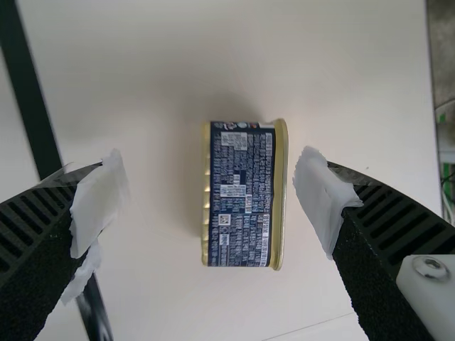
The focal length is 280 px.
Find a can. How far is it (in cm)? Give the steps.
Pixel: (245, 153)
Edges: (244, 266), (246, 122)
Apparent size = √((246 - 244)² + (266 - 122)²) = 144 px
Physical size ≈ 8.5 cm
Depth = focal length × physical size / apparent size = 280 × 8.5 / 144 = 16.5 cm
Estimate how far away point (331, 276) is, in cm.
23.9
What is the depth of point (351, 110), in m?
0.228
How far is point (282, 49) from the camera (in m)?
0.215
